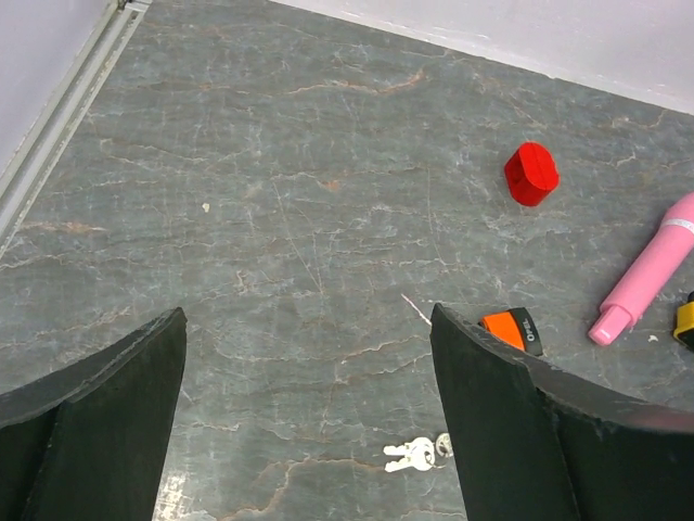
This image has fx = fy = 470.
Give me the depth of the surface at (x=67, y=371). It's 3.6 inches away.
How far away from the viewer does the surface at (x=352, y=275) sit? It's about 17.2 inches away.
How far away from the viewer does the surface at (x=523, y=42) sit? Depth: 24.5 inches.
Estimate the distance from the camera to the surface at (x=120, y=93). 18.8 inches.
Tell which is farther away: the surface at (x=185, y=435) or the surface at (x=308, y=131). The surface at (x=308, y=131) is farther.
